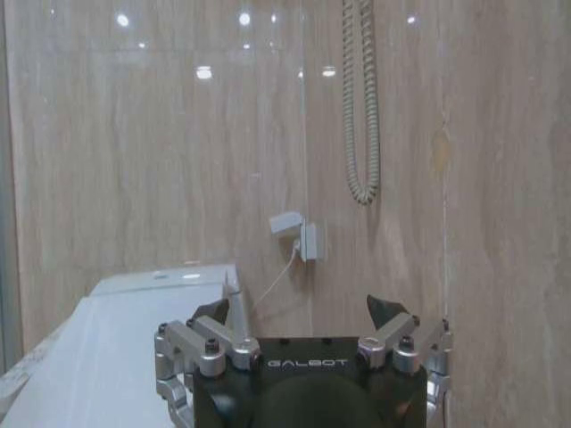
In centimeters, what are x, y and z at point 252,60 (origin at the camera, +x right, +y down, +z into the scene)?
(-12.2, -39.6, 94.4)

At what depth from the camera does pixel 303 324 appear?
976 millimetres

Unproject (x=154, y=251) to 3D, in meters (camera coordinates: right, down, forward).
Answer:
(-0.422, 0.072, 0.900)

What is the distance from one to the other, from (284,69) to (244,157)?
0.845 ft

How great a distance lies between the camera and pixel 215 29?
93.4 cm

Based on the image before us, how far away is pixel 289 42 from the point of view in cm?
95.7

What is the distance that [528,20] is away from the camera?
0.604ft

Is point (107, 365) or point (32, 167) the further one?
point (32, 167)

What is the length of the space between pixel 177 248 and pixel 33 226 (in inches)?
17.14

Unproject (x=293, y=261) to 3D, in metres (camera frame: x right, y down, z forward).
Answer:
(0.013, 0.103, 0.965)

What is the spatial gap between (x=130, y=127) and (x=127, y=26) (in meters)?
0.246

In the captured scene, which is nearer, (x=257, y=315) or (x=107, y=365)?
(x=107, y=365)

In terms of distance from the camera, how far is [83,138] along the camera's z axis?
886mm

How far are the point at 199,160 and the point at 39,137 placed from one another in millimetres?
482

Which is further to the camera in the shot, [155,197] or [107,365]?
[155,197]

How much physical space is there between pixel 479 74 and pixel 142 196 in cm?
90.7

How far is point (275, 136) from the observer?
951 mm

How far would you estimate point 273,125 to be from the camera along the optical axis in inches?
37.41

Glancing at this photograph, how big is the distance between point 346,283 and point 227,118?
0.572 metres

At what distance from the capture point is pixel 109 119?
89.4 cm

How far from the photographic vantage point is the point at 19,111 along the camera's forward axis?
86.5 cm
